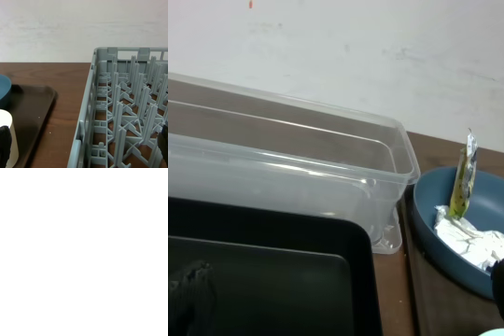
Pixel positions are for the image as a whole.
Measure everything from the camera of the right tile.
Q1. Where along the depth axis is the spot at [393, 201], counting from the camera? Give it in centimetres.
A1. The distance between the camera and the spot at [393, 201] comes out to 29.1 cm.

Q2. What is the depth value of the spot at [304, 89]? Give it in centimetres.
A2. The z-distance from the camera to the spot at [304, 89] is 58.9 cm.

Q3. depth from camera for the spot at [383, 21]
Give it in centimetres.
A3. The spot at [383, 21] sits 51.2 cm from the camera.

